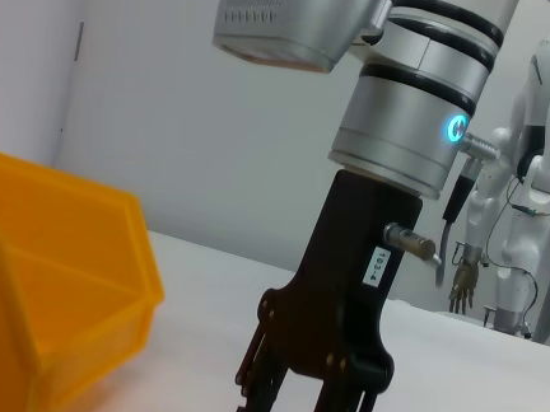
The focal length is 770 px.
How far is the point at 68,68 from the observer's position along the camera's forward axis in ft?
2.81

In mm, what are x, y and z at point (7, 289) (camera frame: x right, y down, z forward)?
(-132, 41, 388)

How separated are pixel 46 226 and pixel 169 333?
5.54 inches

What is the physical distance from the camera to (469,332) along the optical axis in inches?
30.28

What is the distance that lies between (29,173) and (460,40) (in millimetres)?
303

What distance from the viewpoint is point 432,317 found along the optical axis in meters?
0.79

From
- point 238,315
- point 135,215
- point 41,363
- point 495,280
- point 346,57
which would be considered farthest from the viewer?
point 495,280

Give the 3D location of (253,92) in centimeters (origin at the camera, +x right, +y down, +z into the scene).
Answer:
(-2.3, -12.4, 83.9)

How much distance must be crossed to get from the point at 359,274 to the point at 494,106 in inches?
89.81

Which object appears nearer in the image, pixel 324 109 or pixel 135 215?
pixel 135 215

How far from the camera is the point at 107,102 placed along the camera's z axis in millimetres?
871

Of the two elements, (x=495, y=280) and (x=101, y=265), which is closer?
(x=101, y=265)

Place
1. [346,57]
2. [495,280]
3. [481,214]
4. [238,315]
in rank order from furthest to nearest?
[481,214], [495,280], [346,57], [238,315]

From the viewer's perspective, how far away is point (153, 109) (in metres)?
0.86

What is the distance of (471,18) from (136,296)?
277 millimetres

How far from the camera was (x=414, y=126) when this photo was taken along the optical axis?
355mm

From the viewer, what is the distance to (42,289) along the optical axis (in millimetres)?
528

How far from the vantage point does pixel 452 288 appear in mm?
2561

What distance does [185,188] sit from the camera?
873 mm

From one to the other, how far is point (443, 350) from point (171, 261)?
0.27 meters

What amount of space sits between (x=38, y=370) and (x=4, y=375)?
0.02 metres

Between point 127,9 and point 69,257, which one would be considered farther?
point 127,9

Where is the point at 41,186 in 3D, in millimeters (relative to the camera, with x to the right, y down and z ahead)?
(-155, -13, 518)
